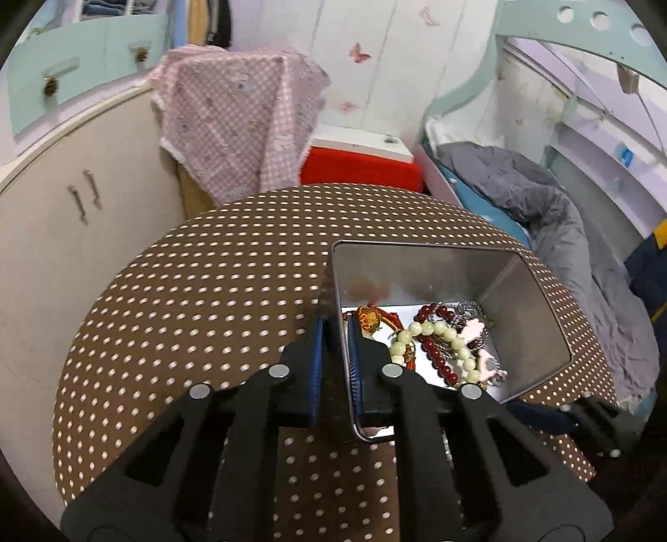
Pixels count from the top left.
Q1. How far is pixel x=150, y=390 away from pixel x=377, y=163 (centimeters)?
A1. About 135.1 cm

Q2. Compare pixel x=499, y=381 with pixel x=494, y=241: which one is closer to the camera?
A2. Pixel x=499, y=381

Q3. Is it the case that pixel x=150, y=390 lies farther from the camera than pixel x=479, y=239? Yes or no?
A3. No

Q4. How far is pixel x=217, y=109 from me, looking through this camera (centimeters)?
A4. About 70.6 cm

